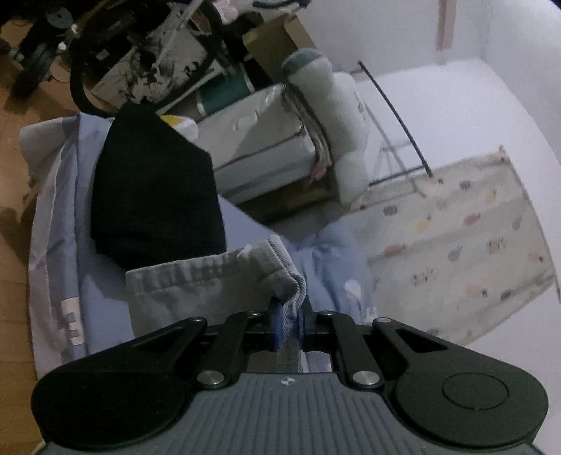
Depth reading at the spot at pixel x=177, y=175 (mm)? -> 347 mm
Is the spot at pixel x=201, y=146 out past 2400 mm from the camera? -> no
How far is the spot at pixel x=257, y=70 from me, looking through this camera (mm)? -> 1033 mm
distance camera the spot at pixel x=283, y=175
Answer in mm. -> 1128 mm
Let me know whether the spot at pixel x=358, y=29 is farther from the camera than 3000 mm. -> no
